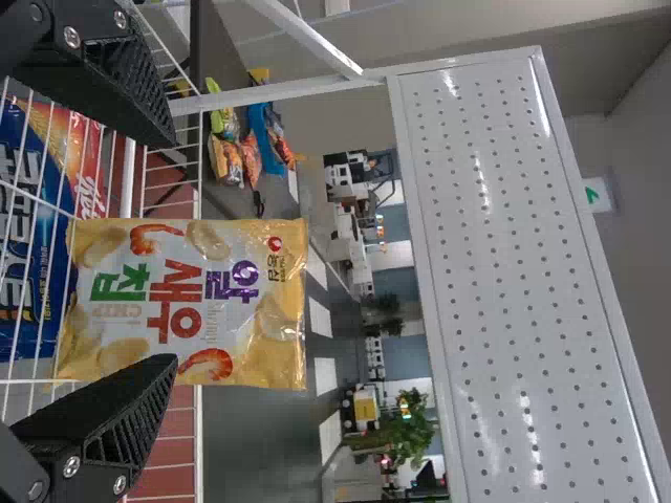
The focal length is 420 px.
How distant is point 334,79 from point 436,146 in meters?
0.16

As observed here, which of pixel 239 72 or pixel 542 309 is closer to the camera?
pixel 542 309

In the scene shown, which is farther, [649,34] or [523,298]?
[649,34]

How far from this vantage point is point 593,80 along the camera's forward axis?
2194 mm

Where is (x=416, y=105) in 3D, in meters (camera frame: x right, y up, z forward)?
(0.092, 0.174, 0.497)

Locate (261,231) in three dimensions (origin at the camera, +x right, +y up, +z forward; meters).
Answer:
(-0.085, 0.020, 0.450)

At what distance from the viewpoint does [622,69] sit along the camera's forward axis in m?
2.11

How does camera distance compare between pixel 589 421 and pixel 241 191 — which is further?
pixel 241 191

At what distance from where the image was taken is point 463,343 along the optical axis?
0.41 m

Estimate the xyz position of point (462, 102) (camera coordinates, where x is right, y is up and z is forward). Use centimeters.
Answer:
(14.6, 17.5, 48.9)

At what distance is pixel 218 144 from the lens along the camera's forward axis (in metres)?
1.24

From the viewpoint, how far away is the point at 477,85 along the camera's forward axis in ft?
1.62

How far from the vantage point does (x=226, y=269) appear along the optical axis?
0.42 metres

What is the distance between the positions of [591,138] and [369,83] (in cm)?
256.9

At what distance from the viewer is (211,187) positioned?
1.20 m

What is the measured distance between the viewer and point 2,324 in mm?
382

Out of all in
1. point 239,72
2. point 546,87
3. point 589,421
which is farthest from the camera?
point 239,72

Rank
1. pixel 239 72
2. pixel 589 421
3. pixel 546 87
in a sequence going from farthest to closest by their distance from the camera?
pixel 239 72, pixel 546 87, pixel 589 421

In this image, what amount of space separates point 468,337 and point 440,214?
134 mm

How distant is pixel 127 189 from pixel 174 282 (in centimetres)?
19.7

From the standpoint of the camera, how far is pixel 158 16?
5.800ft

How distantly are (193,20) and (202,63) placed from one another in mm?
169

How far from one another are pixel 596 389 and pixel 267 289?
33.1cm
